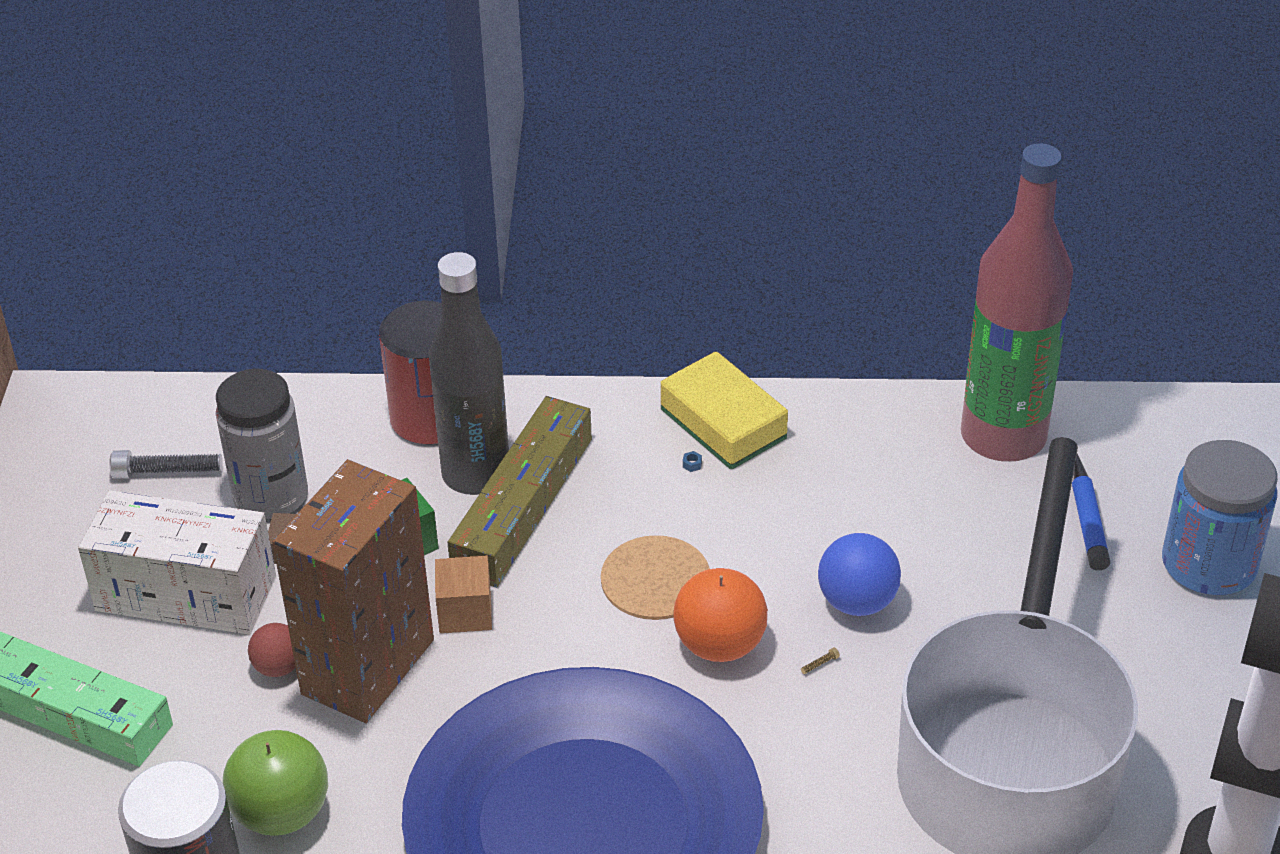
Camera-to-coaster at (649, 575) range? I need it in m. No need to be exact. Digits only.
=> 1.8
Q: distance between the coaster at (649, 575) and the bottle at (466, 382)? I need it in m. No need to be exact. Digits only.
=> 0.2
Depth reading at the box at (355, 589)? I need it in m. No need to be exact. Digits only.
=> 1.6
what is distance between the ball at (271, 650) and point (681, 731)
I need it in m. No need to be exact. Digits only.
=> 0.3
